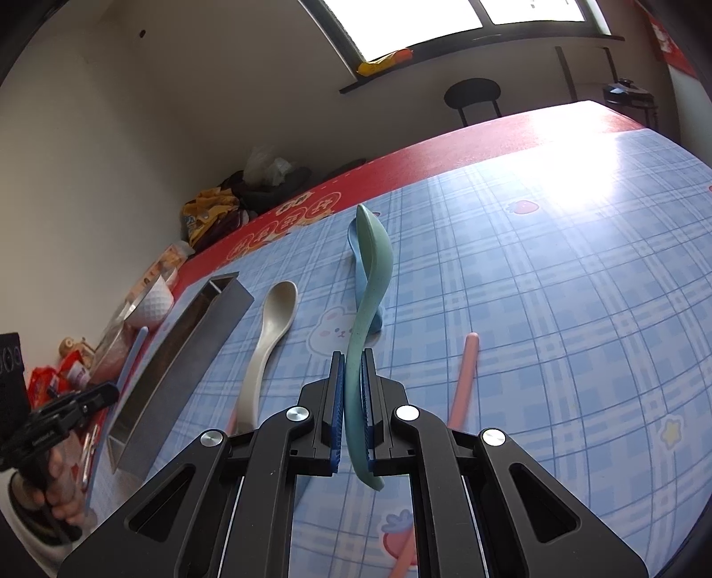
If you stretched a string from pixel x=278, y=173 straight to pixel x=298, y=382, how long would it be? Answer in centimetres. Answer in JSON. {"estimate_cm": 105.7}
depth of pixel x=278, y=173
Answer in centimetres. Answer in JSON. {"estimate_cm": 104.0}
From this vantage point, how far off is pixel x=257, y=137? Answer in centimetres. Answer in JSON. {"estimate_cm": 114.5}
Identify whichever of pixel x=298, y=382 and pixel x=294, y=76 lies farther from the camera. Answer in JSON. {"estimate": "pixel x=294, y=76"}
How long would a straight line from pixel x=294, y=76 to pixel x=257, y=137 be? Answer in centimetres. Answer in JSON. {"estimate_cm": 36.2}
